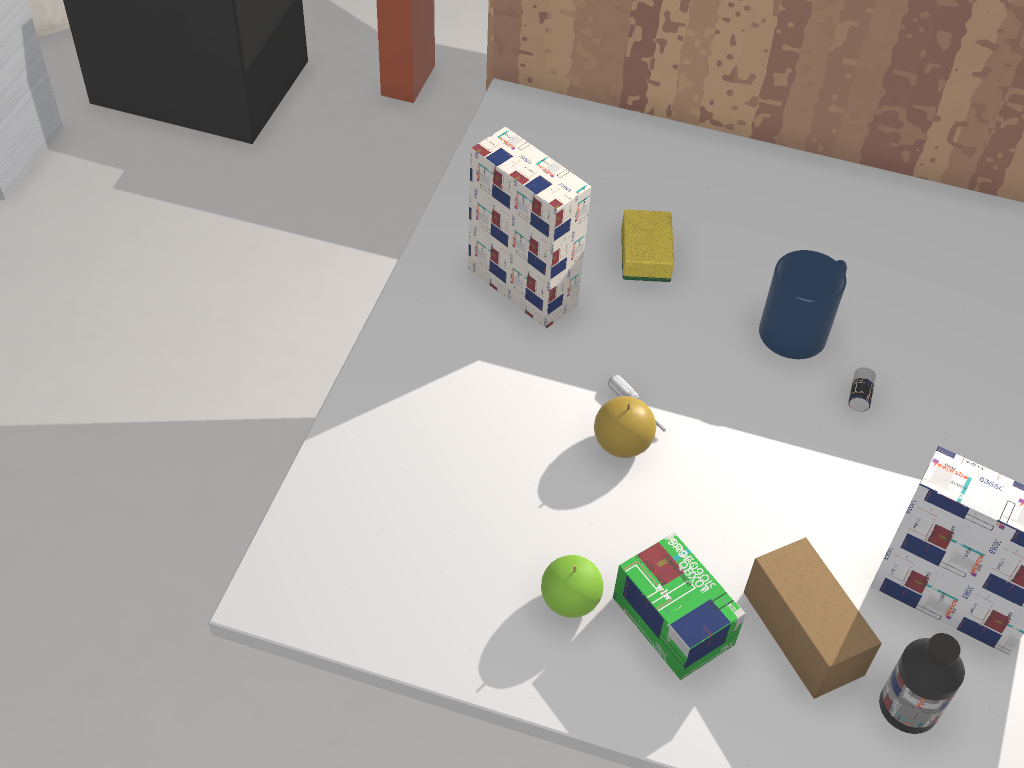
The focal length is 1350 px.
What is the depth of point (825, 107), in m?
1.860
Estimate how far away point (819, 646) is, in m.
1.347
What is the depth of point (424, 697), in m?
1.392
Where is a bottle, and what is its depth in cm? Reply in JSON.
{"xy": [922, 683], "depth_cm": 130.2}
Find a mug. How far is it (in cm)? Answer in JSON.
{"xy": [799, 317], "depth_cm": 162.1}
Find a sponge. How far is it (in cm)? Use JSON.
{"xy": [647, 245], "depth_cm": 174.4}
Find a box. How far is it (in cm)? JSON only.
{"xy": [678, 605], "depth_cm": 137.4}
